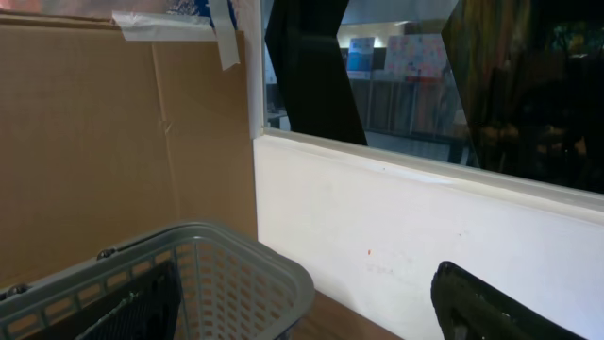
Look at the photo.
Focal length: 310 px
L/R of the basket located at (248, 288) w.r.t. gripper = left
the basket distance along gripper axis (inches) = 11.0
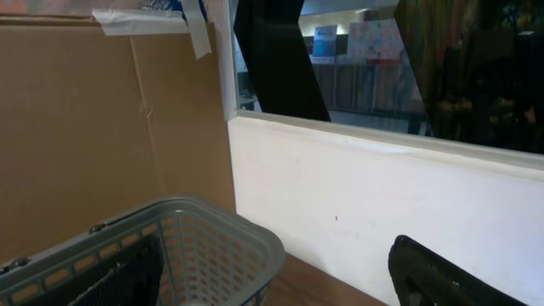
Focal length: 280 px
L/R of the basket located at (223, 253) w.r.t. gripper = left
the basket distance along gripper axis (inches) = 11.2
